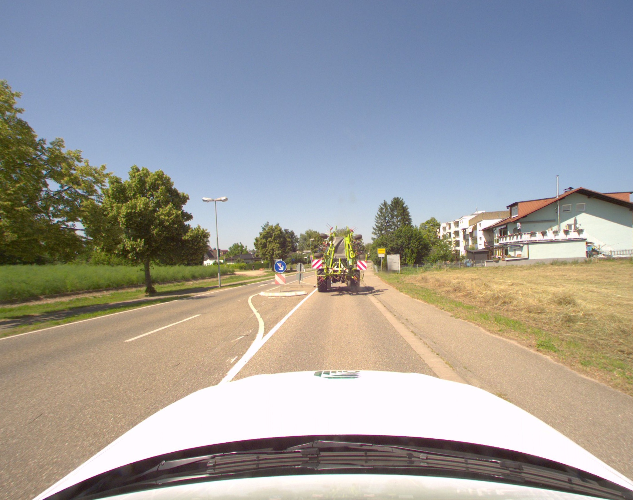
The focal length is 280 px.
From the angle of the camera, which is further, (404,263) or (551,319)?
(404,263)

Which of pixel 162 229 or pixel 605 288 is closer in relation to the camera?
pixel 605 288

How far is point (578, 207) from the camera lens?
1359 inches

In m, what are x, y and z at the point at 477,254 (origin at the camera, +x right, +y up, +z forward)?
(19.74, -0.52, 33.27)

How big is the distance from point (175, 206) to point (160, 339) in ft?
57.2

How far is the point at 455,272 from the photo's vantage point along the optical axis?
30.3 meters

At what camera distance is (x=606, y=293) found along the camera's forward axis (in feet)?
39.5

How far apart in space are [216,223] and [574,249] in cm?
3828

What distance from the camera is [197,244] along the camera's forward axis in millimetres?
19992

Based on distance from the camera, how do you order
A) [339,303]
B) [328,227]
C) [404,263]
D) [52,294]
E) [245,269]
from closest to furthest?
[339,303] < [328,227] < [52,294] < [404,263] < [245,269]

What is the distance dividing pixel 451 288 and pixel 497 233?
35466mm

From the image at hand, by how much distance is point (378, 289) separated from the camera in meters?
15.6

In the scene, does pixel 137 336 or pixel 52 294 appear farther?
pixel 52 294

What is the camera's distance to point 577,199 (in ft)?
113

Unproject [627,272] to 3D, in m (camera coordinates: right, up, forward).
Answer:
(23.35, -1.66, 19.63)

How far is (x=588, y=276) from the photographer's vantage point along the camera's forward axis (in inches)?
737

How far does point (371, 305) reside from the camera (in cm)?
1007

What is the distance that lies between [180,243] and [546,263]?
37407 millimetres

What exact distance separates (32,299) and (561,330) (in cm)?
2626

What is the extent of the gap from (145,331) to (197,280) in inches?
1210

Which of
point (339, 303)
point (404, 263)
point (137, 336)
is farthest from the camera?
point (404, 263)

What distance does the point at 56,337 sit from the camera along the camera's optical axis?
6615 millimetres

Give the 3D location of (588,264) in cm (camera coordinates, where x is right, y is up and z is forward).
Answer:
(2786, -147, 2706)
